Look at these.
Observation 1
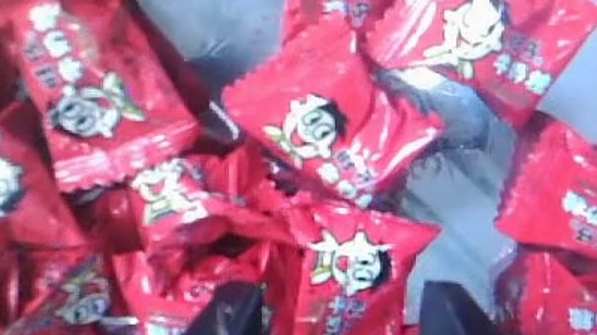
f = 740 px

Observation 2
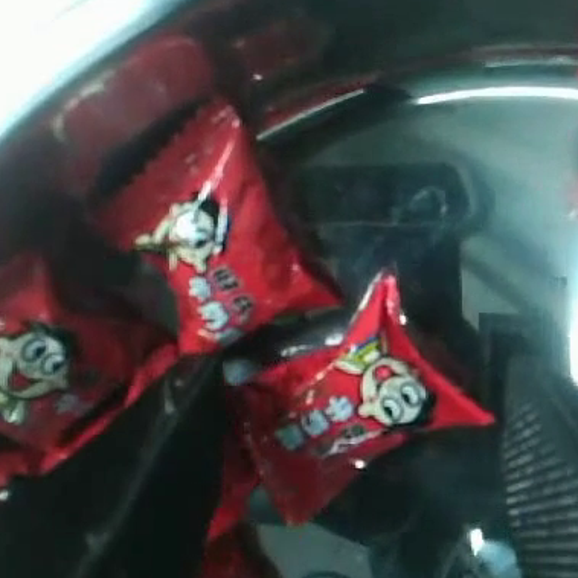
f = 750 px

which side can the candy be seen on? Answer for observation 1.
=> Right
